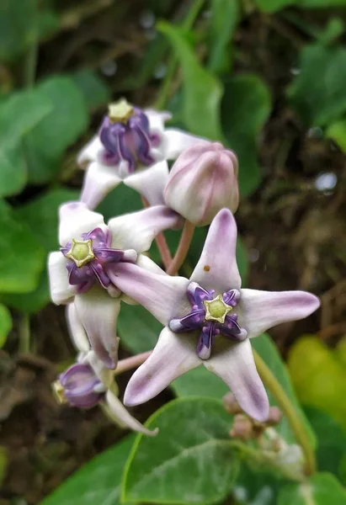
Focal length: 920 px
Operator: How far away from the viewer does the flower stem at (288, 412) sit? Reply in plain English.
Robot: The flower stem at (288, 412) sits about 22.0 cm away.
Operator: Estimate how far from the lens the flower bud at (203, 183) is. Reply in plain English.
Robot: The depth is 19.4 cm.
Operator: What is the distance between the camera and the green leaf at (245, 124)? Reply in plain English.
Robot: Roughly 30.4 cm from the viewpoint.
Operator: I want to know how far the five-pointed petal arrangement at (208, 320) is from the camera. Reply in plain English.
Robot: Its depth is about 18.6 cm.
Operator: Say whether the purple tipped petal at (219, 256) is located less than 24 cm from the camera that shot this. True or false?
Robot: true
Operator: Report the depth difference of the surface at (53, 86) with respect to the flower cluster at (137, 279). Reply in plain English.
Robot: The gap is 13.4 cm.
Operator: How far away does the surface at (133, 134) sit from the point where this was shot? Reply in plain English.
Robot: Roughly 22.1 cm.
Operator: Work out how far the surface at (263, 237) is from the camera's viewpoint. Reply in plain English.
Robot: Around 31.8 cm.
